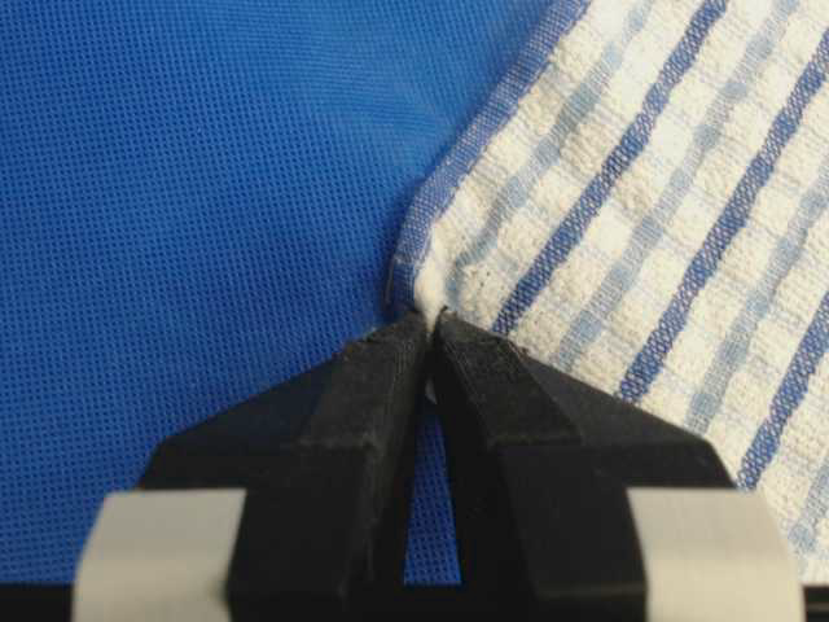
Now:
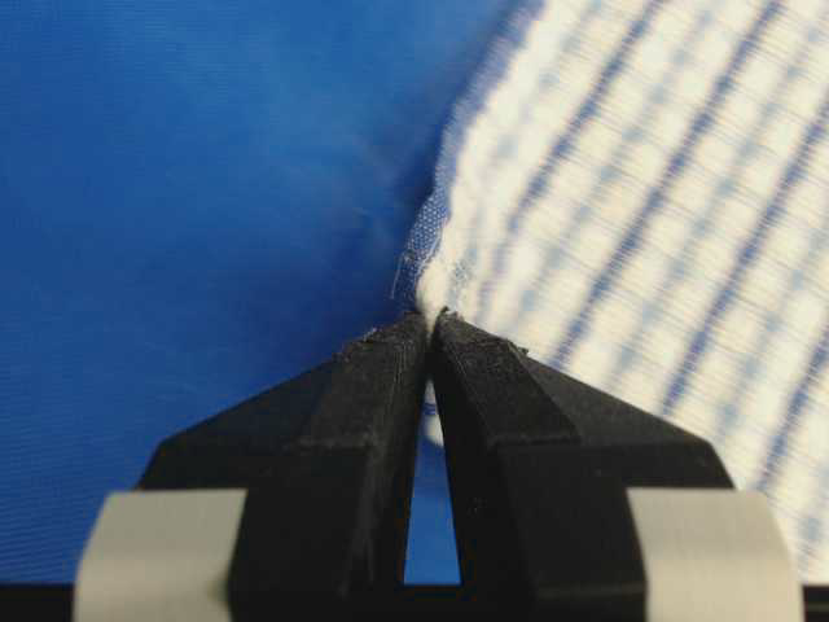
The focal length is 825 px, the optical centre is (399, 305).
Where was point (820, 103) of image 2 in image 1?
out of view
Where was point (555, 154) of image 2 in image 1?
[654, 110]
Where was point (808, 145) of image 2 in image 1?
out of view
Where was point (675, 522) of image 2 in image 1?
on the gripper
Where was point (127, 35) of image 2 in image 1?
out of view
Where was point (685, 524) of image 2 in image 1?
on the gripper
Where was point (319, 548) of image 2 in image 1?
on the gripper
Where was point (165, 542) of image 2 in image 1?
on the gripper
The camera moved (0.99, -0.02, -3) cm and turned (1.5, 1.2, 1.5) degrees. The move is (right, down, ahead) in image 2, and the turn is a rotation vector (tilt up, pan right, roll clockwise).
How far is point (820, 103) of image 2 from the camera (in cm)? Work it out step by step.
Same point in image 1: out of view, so can't triangulate
Depth by eye ≈ 21.2 cm
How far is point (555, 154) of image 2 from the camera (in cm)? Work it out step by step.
Same point in image 1: (654, 110)
Lens distortion: small
Corrected for the turn = (654, 110) rotated by (-1.5, -1.2, -1.5) degrees = (629, 128)
Disparity in x = 629 - 555 = 74 px
Pixels from centre = 629 - 399 = 230 px
Depth = (focal length · move right - pixels from centre · move ahead) / disparity = (825 · 0.99 - 230 · (-3)) / 74 = (816.75 - (-690)) / 74 = 1506.75 / 74 = 20.4 cm
